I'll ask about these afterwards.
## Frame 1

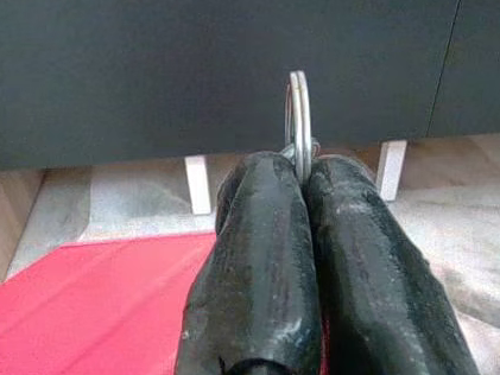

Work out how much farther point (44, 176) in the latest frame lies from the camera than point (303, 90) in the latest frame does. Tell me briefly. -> 40.1 inches, approximately.
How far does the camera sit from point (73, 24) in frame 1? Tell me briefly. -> Approximately 25.8 inches.
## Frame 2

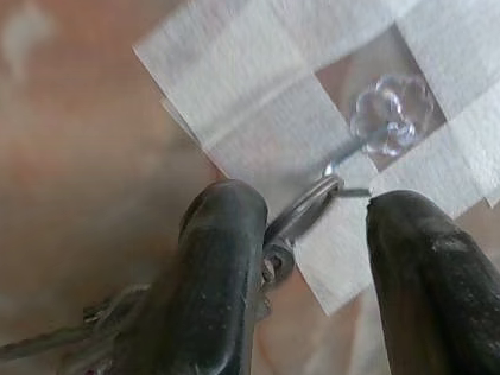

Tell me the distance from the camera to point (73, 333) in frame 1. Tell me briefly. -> Close to 11.5 inches.
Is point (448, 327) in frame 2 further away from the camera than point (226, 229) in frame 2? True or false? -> False.
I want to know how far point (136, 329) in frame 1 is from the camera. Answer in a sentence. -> I'd estimate 11.5 inches.
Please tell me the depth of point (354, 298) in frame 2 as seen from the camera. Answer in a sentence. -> I'd estimate 6.1 inches.
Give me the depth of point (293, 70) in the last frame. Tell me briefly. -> Approximately 4.4 inches.
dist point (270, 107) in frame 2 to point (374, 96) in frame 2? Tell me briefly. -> 1.1 inches or so.
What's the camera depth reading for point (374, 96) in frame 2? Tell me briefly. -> Maybe 4.7 inches.
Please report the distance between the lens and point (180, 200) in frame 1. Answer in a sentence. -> The depth is 42.1 inches.
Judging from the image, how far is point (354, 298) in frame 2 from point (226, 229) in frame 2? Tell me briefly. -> Straight line: 3.4 inches.
